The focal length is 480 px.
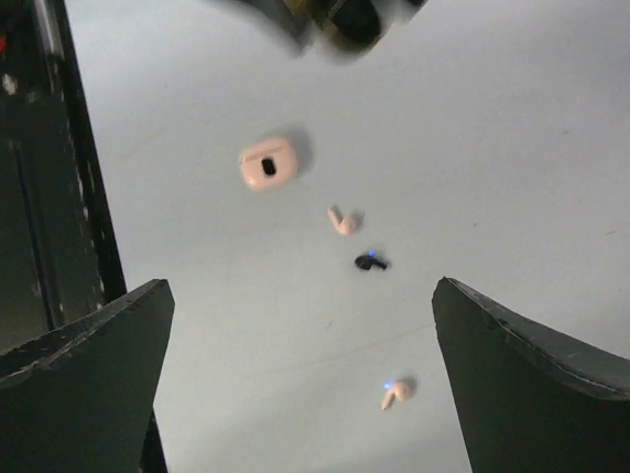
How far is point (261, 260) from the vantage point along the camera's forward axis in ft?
1.510

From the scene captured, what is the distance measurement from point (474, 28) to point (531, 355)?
466 mm

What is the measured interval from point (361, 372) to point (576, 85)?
0.350m

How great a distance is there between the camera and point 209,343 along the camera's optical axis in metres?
0.456

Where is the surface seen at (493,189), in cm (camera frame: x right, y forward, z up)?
(17.2, 46.0, 4.6)

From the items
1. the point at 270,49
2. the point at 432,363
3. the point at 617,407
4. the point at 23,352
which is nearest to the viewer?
the point at 617,407

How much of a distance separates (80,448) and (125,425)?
0.84 inches

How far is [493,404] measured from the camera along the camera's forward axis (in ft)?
0.343

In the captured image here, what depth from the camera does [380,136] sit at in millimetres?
467

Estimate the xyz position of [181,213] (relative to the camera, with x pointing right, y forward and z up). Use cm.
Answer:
(-13.3, 46.6, 2.3)

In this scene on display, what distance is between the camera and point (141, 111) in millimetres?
476

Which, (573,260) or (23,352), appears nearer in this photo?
(23,352)

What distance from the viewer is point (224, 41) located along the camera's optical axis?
0.480 meters

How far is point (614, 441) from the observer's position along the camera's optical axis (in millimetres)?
65

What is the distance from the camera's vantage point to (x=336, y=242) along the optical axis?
45.9 cm

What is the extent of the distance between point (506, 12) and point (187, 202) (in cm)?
37.1

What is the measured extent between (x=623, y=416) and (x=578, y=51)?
50.8 centimetres

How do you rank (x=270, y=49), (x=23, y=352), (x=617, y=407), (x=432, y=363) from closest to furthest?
1. (x=617, y=407)
2. (x=23, y=352)
3. (x=432, y=363)
4. (x=270, y=49)

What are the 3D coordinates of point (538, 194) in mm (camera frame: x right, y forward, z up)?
(214, 458, 40)

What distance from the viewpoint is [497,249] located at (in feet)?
1.491

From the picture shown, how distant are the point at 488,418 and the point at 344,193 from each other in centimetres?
36.5

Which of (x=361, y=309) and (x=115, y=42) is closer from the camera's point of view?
(x=361, y=309)
